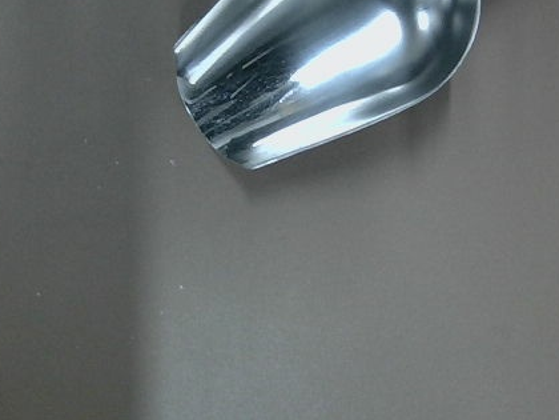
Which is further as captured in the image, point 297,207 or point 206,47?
point 297,207

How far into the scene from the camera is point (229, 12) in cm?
28.3

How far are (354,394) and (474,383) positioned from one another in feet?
0.21

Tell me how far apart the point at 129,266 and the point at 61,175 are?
57 mm

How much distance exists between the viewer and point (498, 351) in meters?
0.33

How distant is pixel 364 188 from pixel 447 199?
45 mm

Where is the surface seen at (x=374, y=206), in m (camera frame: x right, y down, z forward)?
(0.050, -0.002, 0.323)

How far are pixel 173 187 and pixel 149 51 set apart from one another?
0.230ft

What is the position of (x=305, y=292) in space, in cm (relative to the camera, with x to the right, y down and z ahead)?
(1.4, 4.3, 32.6)

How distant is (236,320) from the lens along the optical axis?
0.33 meters

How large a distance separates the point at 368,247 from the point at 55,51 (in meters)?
0.19

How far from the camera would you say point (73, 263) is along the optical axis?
1.046 ft

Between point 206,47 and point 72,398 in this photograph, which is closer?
point 206,47

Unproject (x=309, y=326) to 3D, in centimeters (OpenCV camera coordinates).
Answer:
(1.6, 6.1, 32.8)

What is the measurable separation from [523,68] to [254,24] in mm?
146

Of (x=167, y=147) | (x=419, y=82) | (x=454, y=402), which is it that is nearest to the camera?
(x=419, y=82)

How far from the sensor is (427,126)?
1.048 feet

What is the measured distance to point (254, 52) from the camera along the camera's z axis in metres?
0.29

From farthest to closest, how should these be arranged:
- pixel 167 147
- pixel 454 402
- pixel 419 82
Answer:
pixel 454 402 > pixel 167 147 > pixel 419 82

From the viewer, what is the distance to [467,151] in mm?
322

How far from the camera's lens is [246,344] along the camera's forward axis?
1.074 ft

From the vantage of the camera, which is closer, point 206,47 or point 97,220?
point 206,47

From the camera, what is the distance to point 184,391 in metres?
0.33
